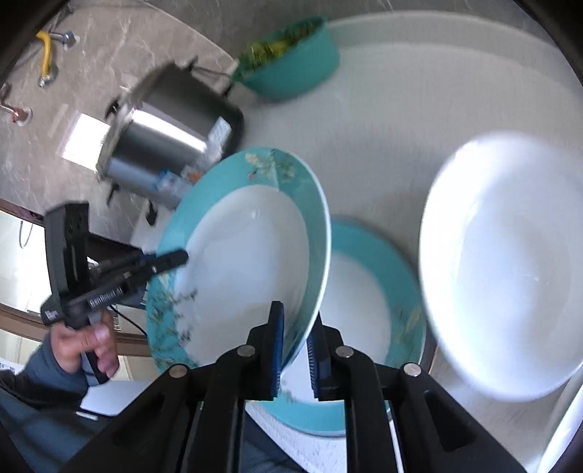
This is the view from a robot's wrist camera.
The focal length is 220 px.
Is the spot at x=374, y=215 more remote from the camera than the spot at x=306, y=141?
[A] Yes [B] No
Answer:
B
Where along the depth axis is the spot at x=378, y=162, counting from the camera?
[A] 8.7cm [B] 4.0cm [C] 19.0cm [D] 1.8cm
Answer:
C
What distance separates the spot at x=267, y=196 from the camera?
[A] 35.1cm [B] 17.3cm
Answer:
B
